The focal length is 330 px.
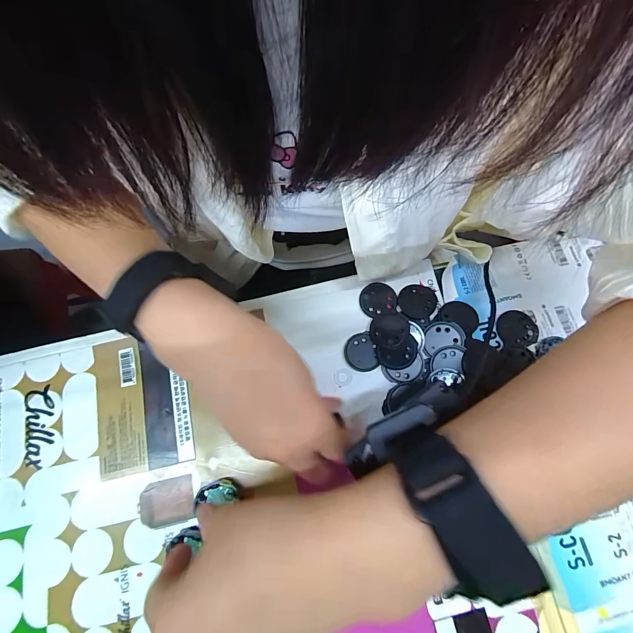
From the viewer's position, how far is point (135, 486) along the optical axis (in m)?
0.236

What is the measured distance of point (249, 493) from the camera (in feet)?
0.781

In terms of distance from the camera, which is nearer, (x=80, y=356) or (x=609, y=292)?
(x=609, y=292)

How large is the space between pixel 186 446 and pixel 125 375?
0.074 meters

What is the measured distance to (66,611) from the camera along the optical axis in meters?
0.218

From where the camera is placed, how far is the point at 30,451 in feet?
0.803

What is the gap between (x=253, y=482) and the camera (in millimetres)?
239

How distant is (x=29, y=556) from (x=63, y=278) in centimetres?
58.1

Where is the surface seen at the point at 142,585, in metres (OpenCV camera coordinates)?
(-0.115, 0.178, 0.221)

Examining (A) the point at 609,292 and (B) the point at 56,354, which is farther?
(B) the point at 56,354

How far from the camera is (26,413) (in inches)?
9.93

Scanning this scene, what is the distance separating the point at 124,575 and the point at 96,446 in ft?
0.285

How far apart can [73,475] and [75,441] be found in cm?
2.3

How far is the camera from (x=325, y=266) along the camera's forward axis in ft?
1.053

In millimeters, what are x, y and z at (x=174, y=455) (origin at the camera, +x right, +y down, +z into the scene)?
(-103, 101, 241)

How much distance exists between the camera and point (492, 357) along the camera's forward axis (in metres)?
0.246

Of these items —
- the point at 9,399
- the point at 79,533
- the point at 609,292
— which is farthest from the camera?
the point at 9,399

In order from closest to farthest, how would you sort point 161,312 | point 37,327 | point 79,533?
point 161,312, point 79,533, point 37,327

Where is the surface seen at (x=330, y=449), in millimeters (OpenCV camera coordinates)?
(8, 77, 192)

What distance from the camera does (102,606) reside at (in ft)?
0.710

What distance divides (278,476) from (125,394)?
0.434 ft

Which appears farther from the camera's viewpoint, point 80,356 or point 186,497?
point 80,356
